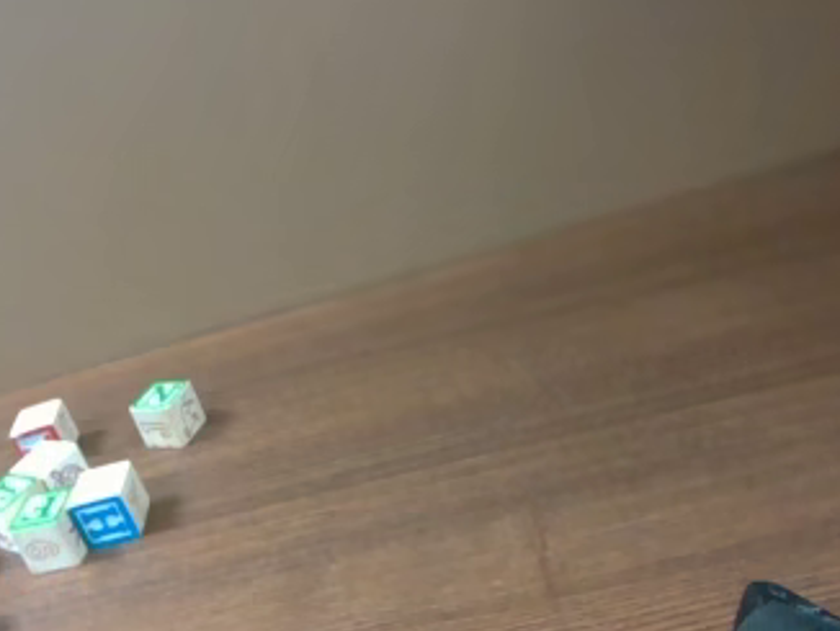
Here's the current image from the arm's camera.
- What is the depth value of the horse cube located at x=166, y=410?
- Around 49.8 centimetres.
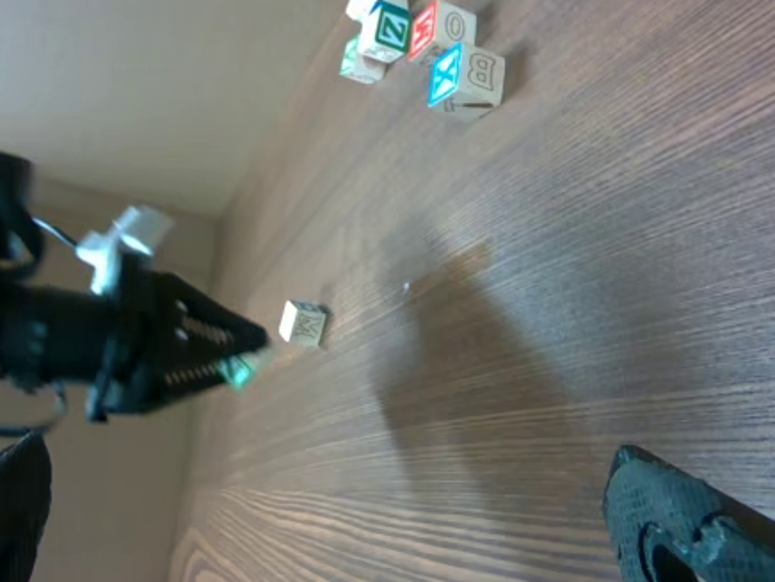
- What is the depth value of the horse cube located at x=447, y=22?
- Around 35.5 centimetres.
